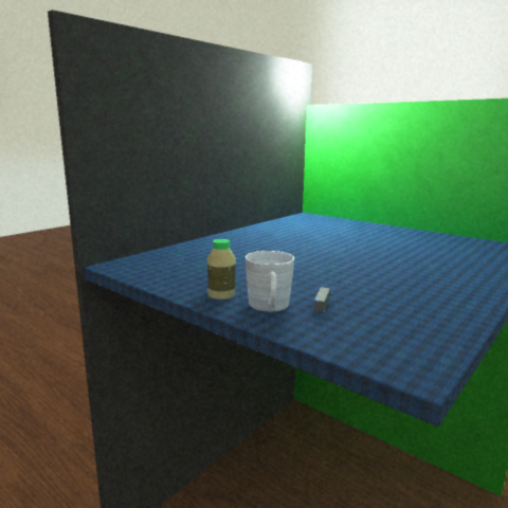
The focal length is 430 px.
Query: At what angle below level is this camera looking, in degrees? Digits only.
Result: 16
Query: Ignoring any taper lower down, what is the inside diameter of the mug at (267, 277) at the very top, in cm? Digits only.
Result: 8.2
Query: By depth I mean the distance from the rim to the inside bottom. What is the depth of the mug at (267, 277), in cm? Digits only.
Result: 8.4
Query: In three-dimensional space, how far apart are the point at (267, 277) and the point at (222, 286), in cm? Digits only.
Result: 10.5
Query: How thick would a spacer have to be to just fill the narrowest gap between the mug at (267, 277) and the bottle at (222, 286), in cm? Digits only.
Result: 3.0
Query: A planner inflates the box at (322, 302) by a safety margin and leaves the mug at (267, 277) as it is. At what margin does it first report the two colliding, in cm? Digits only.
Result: 4.4
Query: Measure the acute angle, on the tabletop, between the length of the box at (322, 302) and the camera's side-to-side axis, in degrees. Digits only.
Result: 72
